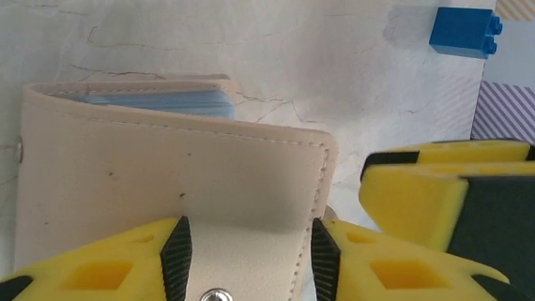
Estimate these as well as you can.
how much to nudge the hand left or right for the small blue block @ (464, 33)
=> Right: 16.8 cm.
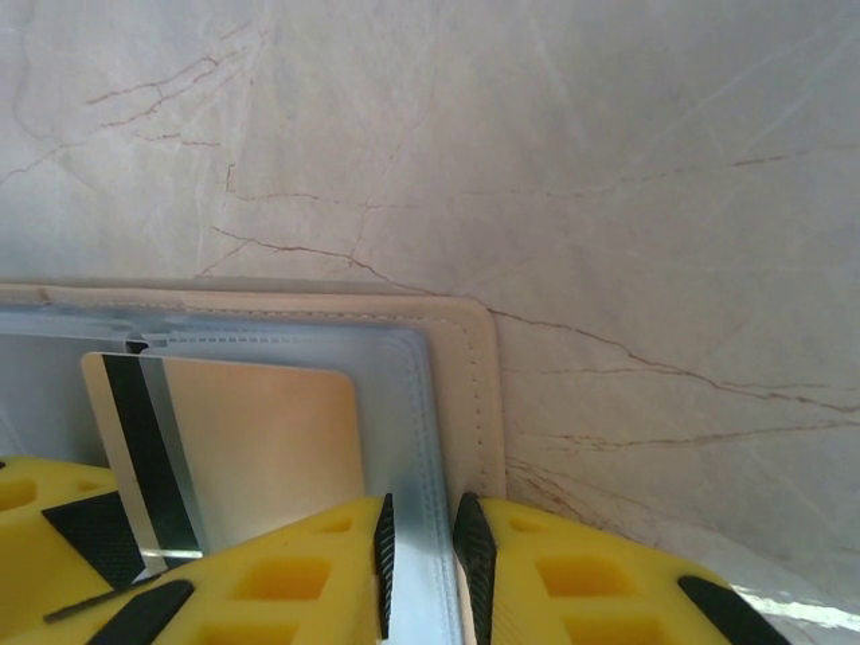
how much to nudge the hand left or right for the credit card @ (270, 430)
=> Left: 3.1 cm.
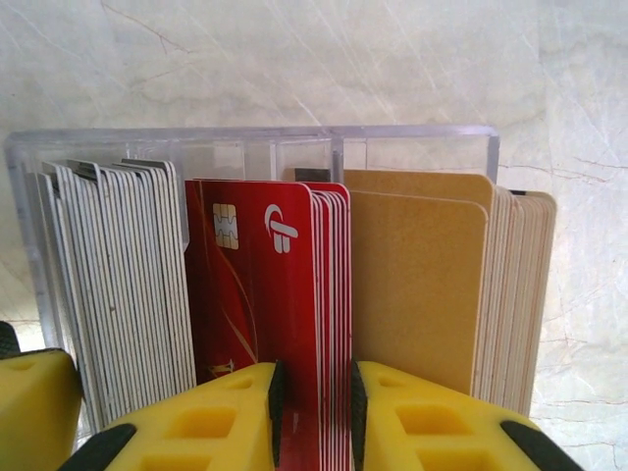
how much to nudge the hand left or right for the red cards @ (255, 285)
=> Left: 1.4 cm.
